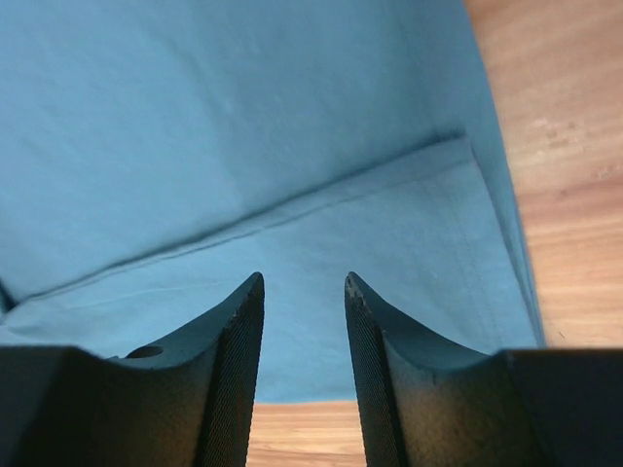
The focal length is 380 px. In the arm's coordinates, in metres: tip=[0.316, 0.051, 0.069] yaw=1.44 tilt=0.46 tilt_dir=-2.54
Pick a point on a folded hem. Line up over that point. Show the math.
Folded hem: at (321, 194)
Going straight down, the gripper lands at: (337, 223)
Error right in the picture ≈ -0.009 m
Error up in the picture ≈ 0.015 m
Picture right, in the arm's axes = (cos(yaw), sin(yaw)) = (cos(1.44), sin(1.44)) = (0.130, 0.991)
Picture up, in the arm's axes = (-sin(yaw), cos(yaw)) = (-0.991, 0.130)
Move = error right · picture right + error up · picture up = -0.009 · (0.130, 0.991) + 0.015 · (-0.991, 0.130) = (-0.016, -0.007) m
New position = tip + move = (0.316, 0.051) + (-0.016, -0.007) = (0.300, 0.044) m
Distance to move = √((-0.016)² + (-0.007)²) = 0.017 m
Already lined up (within 0.02 m)? 0.017 < 0.02, so yes
